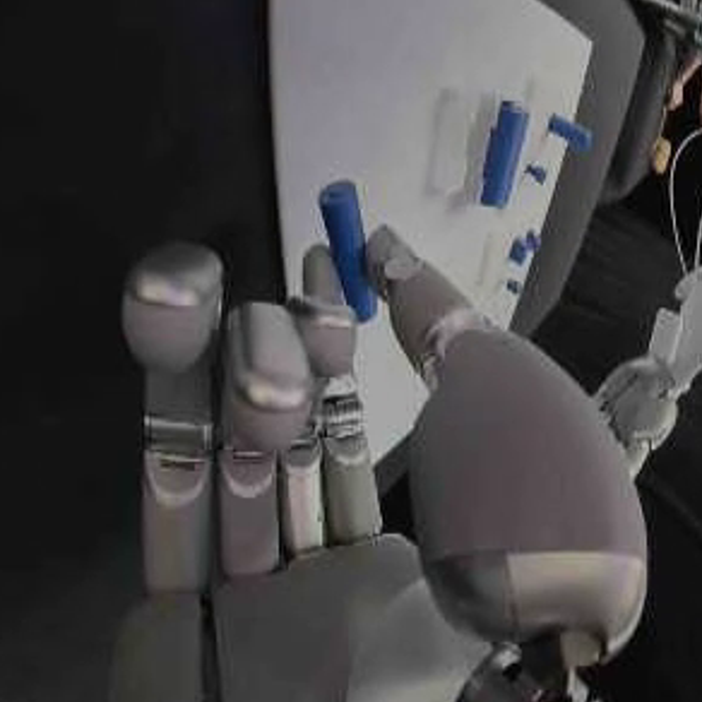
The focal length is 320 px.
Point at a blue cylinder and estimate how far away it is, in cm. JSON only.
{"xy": [501, 167], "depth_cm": 20.5}
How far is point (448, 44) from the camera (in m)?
0.155
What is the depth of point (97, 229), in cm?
9.1
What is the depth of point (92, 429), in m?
0.122
